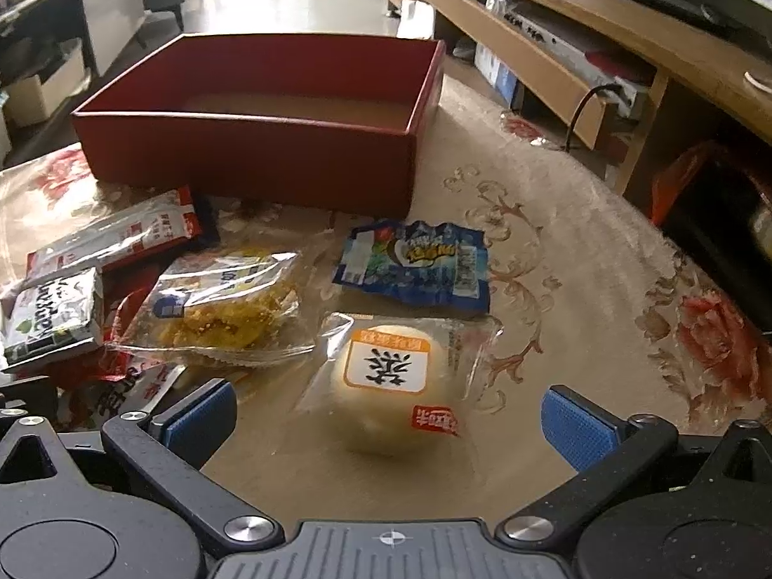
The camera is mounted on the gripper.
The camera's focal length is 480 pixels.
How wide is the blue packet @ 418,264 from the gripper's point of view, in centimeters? Width-wise, the blue packet @ 418,264 comes in at 8.7cm.
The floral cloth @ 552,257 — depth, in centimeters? In this image, the depth of the floral cloth @ 552,257 is roughly 29.8cm.
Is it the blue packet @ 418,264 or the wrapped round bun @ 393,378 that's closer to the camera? Between the blue packet @ 418,264 and the wrapped round bun @ 393,378, the lens is nearest to the wrapped round bun.
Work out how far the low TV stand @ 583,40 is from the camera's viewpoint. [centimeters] Along the camera's viewing axis, the low TV stand @ 583,40 is 49.0cm out.
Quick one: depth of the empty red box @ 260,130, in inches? The empty red box @ 260,130 has a depth from the camera of 10.9in.
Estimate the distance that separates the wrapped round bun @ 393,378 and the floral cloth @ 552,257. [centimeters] In the real scene, the wrapped round bun @ 393,378 and the floral cloth @ 552,257 are separated by 15.8cm, point to point.
